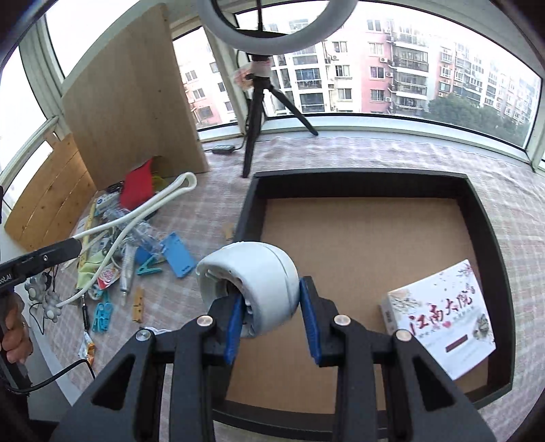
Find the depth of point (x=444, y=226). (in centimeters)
23.2 cm
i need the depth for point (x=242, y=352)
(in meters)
0.207 m
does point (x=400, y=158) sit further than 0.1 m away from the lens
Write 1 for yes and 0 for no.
1
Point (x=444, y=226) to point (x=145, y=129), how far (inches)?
23.8 in
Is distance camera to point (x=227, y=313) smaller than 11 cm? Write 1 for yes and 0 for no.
1
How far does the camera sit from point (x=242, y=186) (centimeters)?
37.3 cm
